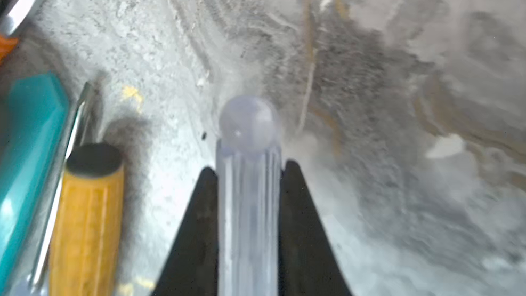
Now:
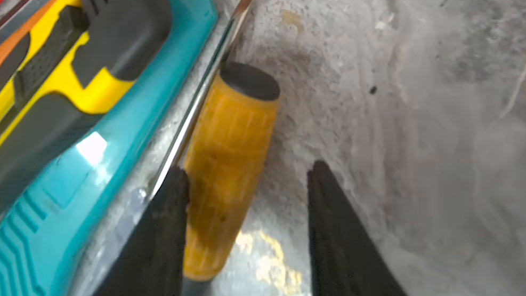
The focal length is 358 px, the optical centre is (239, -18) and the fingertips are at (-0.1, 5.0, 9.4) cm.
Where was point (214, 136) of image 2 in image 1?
[66, 219]
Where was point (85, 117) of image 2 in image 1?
out of view
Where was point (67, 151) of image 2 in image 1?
out of view
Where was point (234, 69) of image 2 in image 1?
[78, 155]
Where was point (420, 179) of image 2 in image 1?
[249, 199]
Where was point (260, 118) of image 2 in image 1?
[101, 193]
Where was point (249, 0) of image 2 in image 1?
[88, 88]
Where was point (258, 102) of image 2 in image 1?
[99, 179]
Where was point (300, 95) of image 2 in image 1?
[149, 154]
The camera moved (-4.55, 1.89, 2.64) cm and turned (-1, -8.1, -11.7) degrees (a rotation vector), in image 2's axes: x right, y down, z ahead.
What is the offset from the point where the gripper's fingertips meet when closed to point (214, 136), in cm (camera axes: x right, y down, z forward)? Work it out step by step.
Same point in image 1: (66, 219)
Lens distortion: small
Corrected for the turn = (66, 219) rotated by (1, 8.1, 11.7) degrees = (86, 164)
Shift in x = 86 − 214 = -128 px
Pixels from centre = 86 − 239 = -153 px
Depth = (focal length × move right − pixels from centre × move ahead) ÷ shift = (358 × (-4.55) − (-153) × 2.64) ÷ (-128) = (-1628.9 − (-403.92)) ÷ (-128) = -1224.98 ÷ (-128) = 9.6 cm
Right of the camera ≈ -0.7 cm
Down from the camera ≈ 3.9 cm
From the fingertips = (right, down, depth) − fingertips = (-0.7, 3.9, 9.6) − (-0.1, 5.0, 9.4) = (-0.6, -1.1, 0.2) cm
Is that point where the fingertips would close? maybe
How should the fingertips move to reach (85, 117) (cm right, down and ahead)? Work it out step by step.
Same point in image 1: out of view, so can't triangulate
Estimated depth ≈ 9.9 cm
Right of the camera ≈ -4.3 cm
Down from the camera ≈ 3.5 cm
From the fingertips = (right, down, depth) − fingertips = (-4.3, 3.5, 9.9) − (-0.1, 5.0, 9.4) = (-4.2, -1.5, 0.5) cm
Is that point where the fingertips would close? maybe
